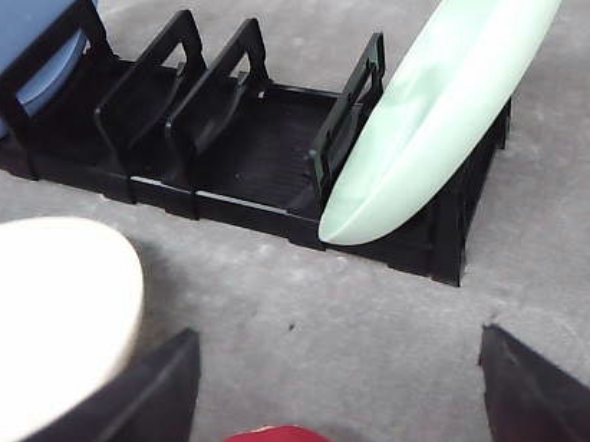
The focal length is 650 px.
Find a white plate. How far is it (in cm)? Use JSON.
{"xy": [471, 55], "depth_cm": 23.7}
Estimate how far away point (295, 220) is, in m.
0.374
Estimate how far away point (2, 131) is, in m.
0.438
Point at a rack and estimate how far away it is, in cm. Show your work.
Pixel: (197, 138)
Edges: (199, 217), (249, 19)
Span in pixels = √((249 − 199)² + (217 − 19)²) = 204 px
Actual span ≈ 12.9 cm
Distance from the camera = focal length × actual span ÷ span in pixels = 650 × 12.9 ÷ 204 = 41.1 cm
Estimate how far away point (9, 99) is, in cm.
41.5
